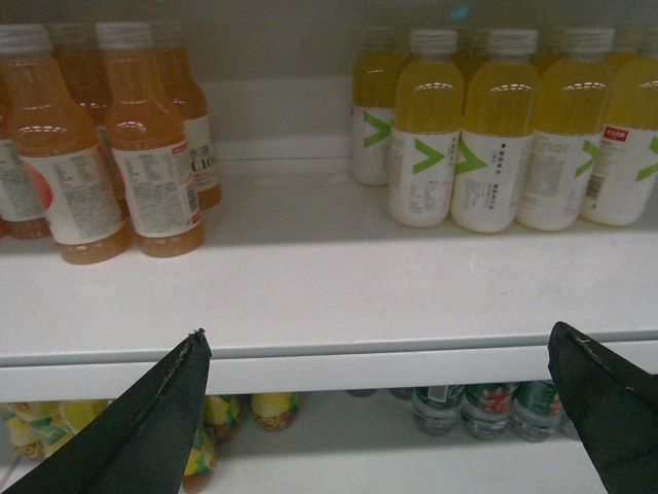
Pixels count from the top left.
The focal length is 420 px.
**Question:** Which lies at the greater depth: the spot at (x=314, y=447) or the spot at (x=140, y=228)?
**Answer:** When the spot at (x=314, y=447) and the spot at (x=140, y=228) are compared by camera distance, the farther is the spot at (x=314, y=447).

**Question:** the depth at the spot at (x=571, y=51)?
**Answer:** The depth of the spot at (x=571, y=51) is 35.3 cm.

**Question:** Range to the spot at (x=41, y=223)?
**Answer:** In camera coordinates, the spot at (x=41, y=223) has a depth of 41.5 cm.

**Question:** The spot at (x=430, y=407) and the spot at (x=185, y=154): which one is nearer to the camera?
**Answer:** For the spot at (x=430, y=407) versus the spot at (x=185, y=154), closer to the camera is the spot at (x=185, y=154).

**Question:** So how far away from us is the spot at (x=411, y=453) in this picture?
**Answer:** Looking through the camera, the spot at (x=411, y=453) is about 53.4 cm away.

